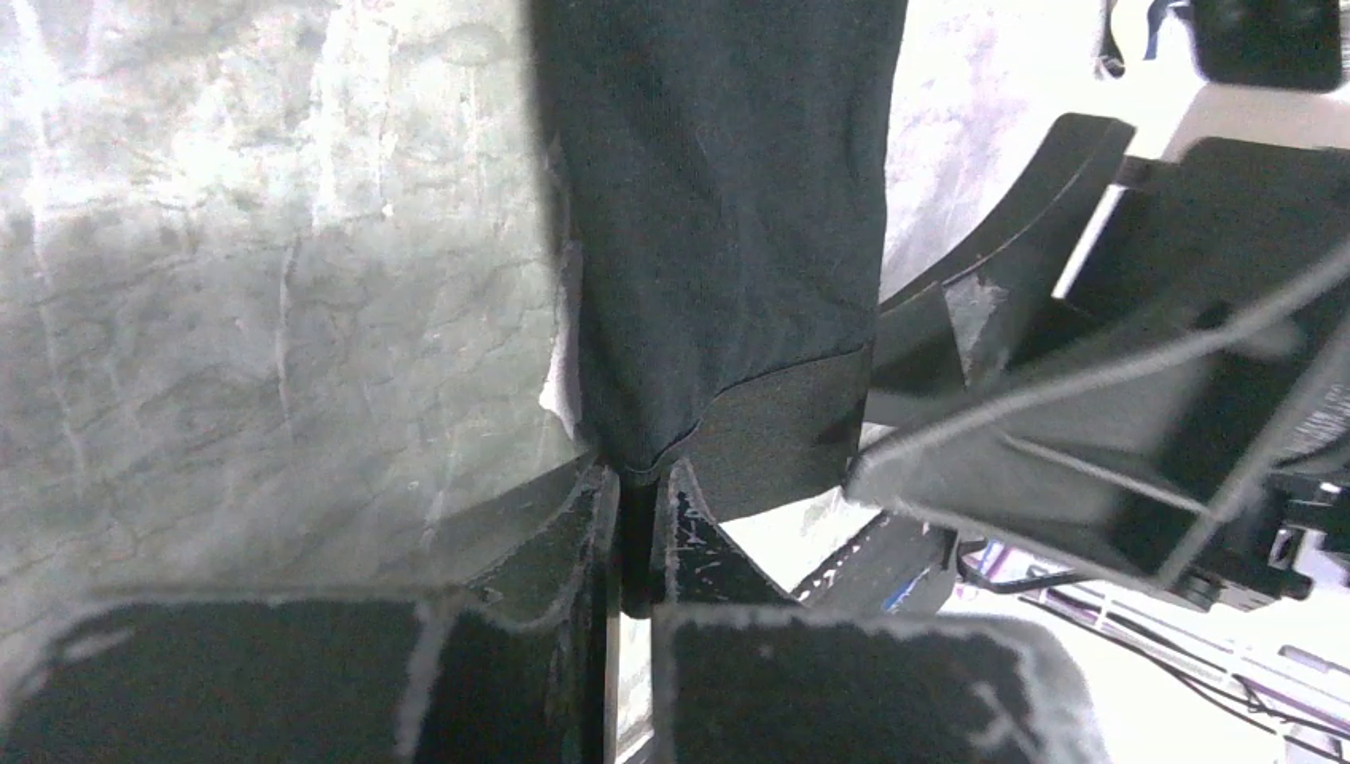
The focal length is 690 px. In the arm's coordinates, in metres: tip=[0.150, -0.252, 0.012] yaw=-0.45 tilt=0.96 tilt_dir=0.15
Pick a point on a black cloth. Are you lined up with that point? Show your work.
Black cloth: at (718, 96)
Spot straight below the gripper: (616, 453)
Error right in the picture ~ 0.027 m
Error up in the picture ~ 0.074 m
Picture right, in the arm's axes = (cos(yaw), sin(yaw)) = (cos(-0.45), sin(-0.45)) = (0.900, -0.435)
Picture up, in the arm's axes = (-sin(yaw), cos(yaw)) = (0.435, 0.900)
Move = error right * picture right + error up * picture up = 0.027 * (0.900, -0.435) + 0.074 * (0.435, 0.900) = (0.056, 0.055) m
Target = tip + move = (0.150, -0.252) + (0.056, 0.055) = (0.206, -0.197) m
Distance to move = sqrt(0.056**2 + 0.055**2) = 0.078 m
Lined up (within 0.02 m)? 0.078 >= 0.02, so no
